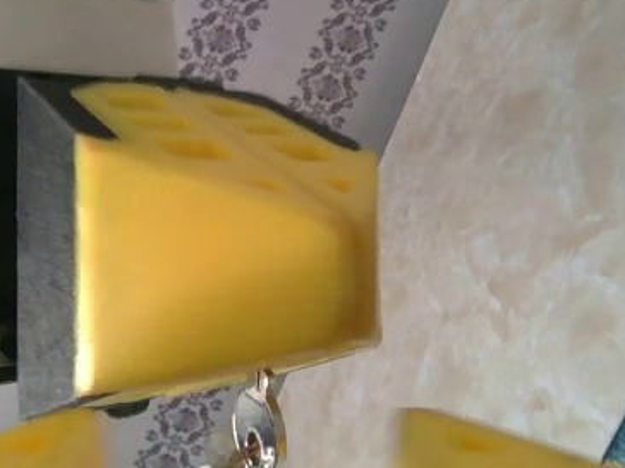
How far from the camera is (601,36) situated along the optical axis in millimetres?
450

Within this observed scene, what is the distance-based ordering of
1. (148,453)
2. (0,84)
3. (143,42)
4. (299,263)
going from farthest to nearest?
1. (148,453)
2. (143,42)
3. (0,84)
4. (299,263)

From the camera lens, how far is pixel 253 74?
733 mm

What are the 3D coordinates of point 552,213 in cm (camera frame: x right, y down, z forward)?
(14.6, -1.3, 43.1)

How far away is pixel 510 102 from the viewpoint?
52.6 centimetres

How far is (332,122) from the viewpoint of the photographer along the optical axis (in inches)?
30.19

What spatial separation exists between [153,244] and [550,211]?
389 millimetres

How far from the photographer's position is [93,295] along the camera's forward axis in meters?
0.085

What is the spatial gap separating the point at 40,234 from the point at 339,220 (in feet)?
0.162

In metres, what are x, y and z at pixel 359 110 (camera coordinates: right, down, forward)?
(0.053, -0.141, 0.772)

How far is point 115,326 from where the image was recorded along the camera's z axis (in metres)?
0.084

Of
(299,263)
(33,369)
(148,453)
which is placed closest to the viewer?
(299,263)

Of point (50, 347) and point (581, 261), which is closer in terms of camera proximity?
point (50, 347)

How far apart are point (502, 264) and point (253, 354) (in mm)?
400

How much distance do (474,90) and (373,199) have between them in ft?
1.722

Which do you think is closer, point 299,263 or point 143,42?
point 299,263

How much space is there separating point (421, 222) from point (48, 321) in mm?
507

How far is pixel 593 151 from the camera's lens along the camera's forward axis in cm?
41.7

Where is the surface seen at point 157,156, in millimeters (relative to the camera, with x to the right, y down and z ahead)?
(-20, -10, 86)

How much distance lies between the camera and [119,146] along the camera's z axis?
0.086 m

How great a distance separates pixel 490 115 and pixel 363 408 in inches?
10.06

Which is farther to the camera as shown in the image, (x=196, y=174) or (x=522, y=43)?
(x=522, y=43)

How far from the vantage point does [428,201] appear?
0.591 m
